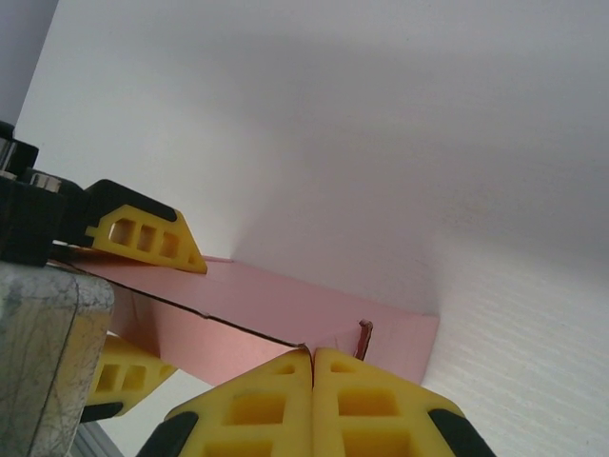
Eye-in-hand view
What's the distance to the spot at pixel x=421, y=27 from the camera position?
It's about 229 millimetres away.
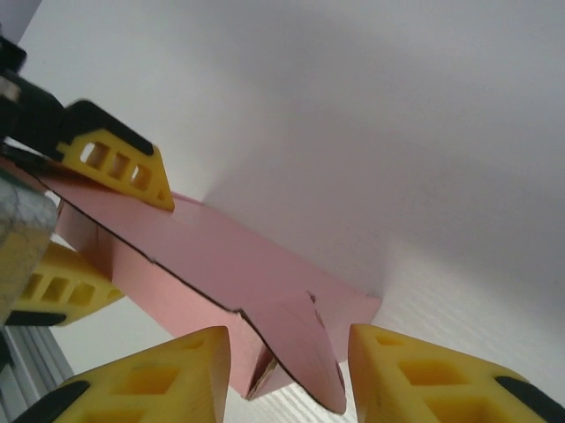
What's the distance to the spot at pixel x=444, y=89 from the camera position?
It's about 204 millimetres away.
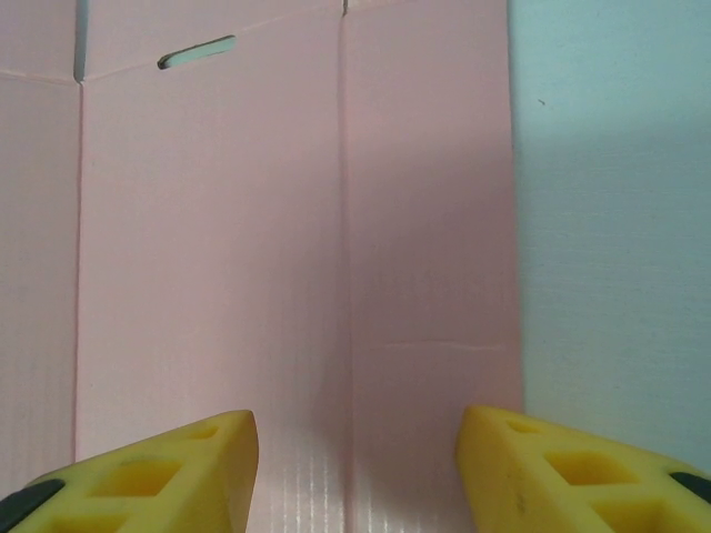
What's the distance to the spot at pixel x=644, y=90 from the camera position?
It's about 83 millimetres away.
